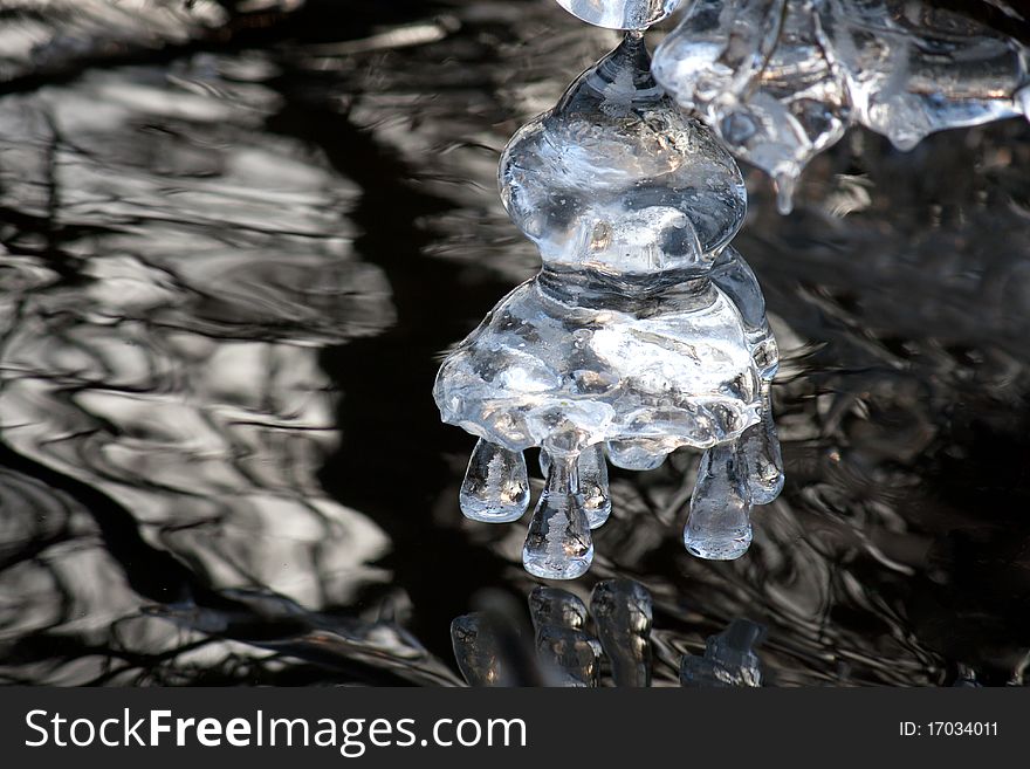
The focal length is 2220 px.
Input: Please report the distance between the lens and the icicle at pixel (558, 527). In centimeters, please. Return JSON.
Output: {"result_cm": 56.8}
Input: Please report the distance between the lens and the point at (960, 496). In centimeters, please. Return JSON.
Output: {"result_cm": 62.7}
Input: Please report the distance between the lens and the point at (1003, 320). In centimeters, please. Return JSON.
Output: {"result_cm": 74.7}
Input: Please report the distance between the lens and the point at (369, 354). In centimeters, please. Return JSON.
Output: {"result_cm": 69.1}
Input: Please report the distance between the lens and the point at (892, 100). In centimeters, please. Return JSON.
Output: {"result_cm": 47.6}
